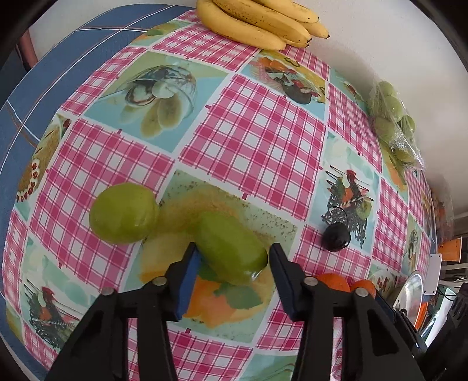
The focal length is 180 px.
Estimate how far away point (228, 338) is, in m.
0.118
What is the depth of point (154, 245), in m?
0.120
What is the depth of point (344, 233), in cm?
14.0
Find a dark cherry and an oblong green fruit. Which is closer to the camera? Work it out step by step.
Dark cherry: pixel (337, 237), depth ≈ 14.0 cm
Oblong green fruit: pixel (231, 249), depth ≈ 10.3 cm
Depths: 10.3 < 14.0
Answer: oblong green fruit
